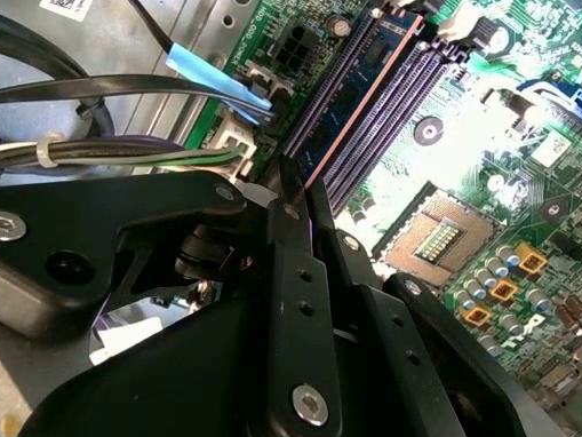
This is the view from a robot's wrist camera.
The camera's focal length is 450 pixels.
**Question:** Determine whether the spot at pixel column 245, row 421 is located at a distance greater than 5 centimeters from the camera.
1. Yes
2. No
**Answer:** 1

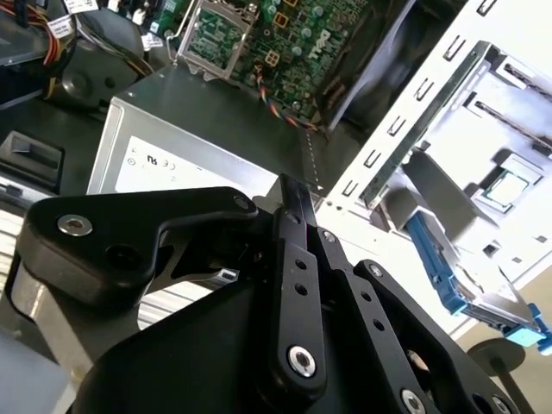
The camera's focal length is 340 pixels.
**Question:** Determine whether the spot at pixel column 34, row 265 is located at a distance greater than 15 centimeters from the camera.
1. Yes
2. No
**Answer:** 2

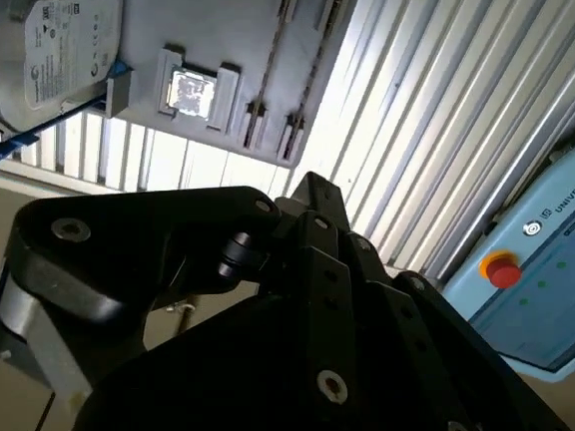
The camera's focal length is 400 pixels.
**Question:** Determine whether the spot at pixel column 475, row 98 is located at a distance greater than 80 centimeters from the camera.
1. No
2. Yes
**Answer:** 1

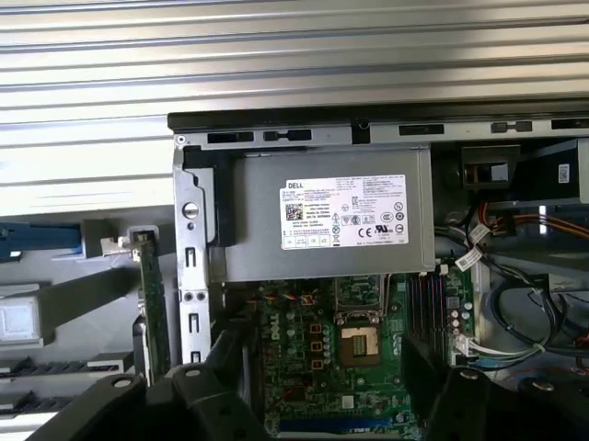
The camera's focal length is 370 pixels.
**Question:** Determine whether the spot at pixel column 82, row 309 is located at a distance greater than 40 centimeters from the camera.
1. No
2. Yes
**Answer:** 1

